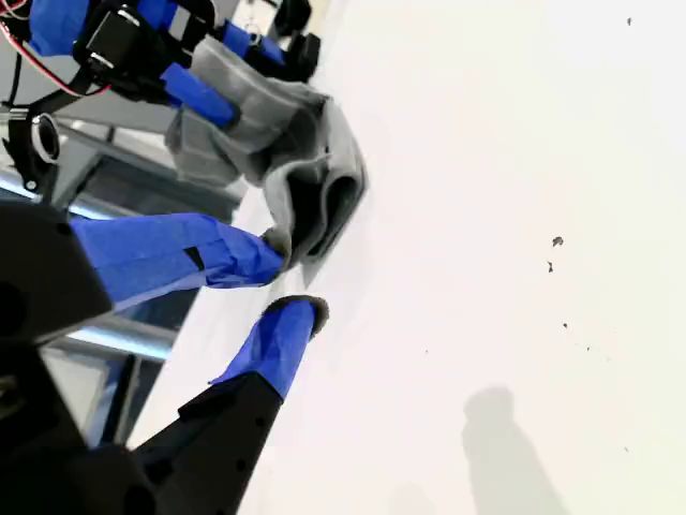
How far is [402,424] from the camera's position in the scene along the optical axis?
193mm

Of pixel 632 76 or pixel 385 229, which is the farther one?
pixel 385 229

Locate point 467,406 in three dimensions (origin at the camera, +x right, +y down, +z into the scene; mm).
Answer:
(42, 51, 167)

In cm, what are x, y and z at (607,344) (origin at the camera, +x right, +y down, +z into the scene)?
(7.0, 2.4, 13.1)

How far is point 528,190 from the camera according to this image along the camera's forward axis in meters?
0.17

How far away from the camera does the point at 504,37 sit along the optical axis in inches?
8.20

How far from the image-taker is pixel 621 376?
12.5cm

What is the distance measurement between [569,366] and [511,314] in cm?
2.8

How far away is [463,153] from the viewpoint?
0.21 metres

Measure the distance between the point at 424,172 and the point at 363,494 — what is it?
0.483ft

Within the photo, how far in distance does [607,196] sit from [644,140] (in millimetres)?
18

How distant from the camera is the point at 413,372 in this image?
0.648 feet

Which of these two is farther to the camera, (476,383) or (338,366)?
(338,366)

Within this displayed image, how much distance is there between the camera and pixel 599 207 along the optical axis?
0.14m

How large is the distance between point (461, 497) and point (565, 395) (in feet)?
0.16

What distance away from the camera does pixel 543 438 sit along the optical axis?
0.14 metres

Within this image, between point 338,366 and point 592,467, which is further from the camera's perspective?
point 338,366
